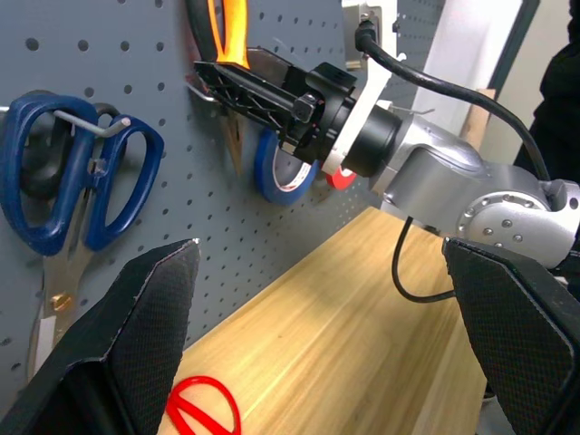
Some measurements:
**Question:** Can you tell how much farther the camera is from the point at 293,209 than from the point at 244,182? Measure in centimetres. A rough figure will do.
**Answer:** Around 13 centimeters deeper.

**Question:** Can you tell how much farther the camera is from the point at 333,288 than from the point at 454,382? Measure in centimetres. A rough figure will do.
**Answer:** Around 10 centimeters deeper.

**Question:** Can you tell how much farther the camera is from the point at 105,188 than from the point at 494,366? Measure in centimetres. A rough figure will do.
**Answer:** Around 11 centimeters deeper.

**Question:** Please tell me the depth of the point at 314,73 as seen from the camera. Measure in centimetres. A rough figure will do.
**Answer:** Its depth is about 23 centimeters.

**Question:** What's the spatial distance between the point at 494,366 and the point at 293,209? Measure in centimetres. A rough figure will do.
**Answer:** ~41 centimeters

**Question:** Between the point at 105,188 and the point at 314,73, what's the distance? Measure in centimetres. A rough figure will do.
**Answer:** Roughly 15 centimeters.

